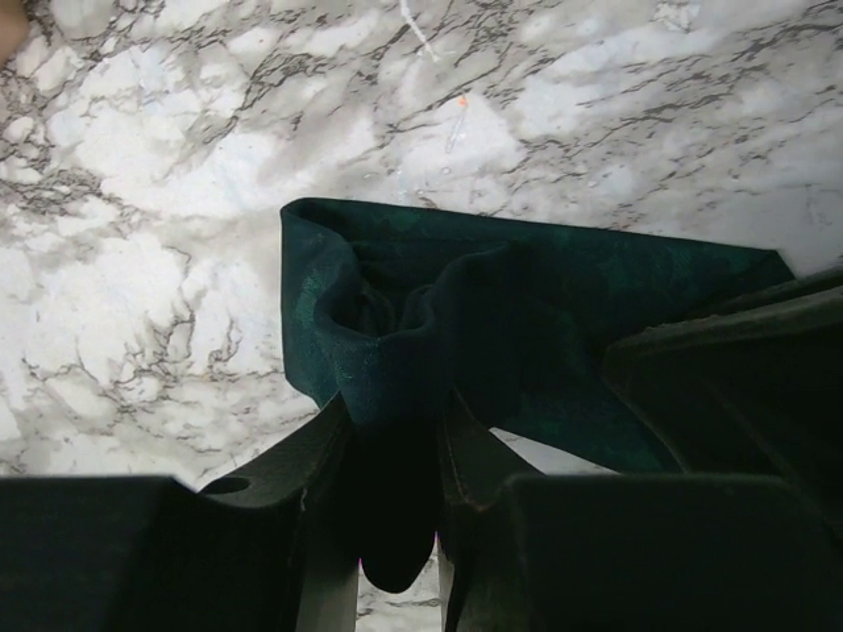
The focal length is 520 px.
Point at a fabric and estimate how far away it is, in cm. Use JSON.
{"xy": [534, 332], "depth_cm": 17.3}
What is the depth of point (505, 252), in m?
0.169
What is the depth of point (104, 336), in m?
0.271
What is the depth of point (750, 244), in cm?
14.9
